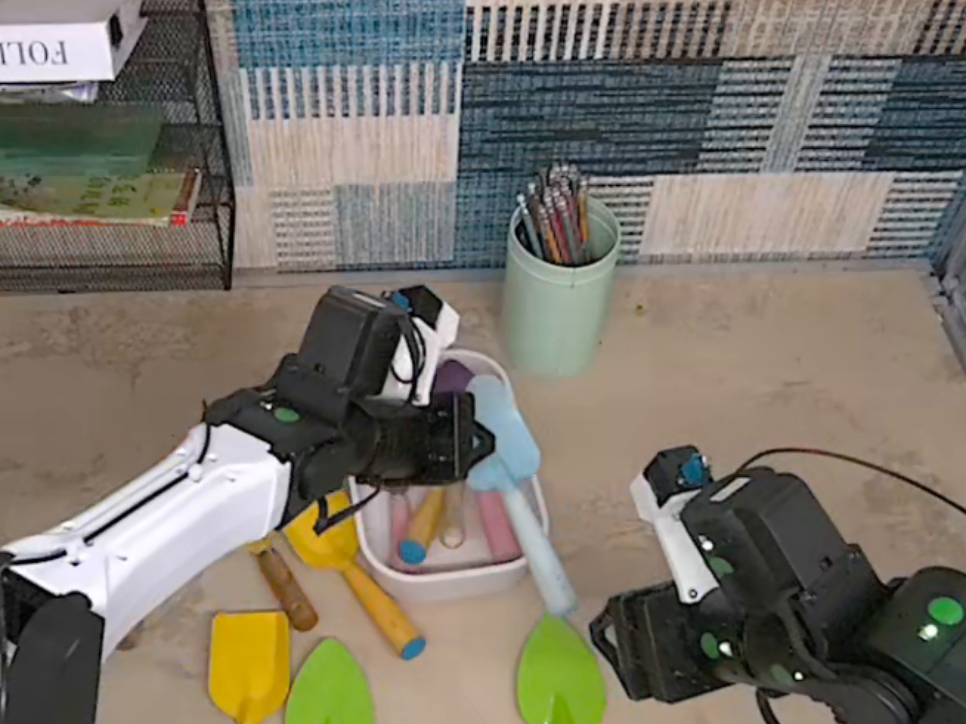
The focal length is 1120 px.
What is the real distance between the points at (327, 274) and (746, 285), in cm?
46.2
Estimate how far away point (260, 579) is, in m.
0.991
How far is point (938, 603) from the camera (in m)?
0.537
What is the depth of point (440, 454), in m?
0.803
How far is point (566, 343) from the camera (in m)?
1.118
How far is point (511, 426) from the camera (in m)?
0.897
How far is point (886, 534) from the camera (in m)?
1.027
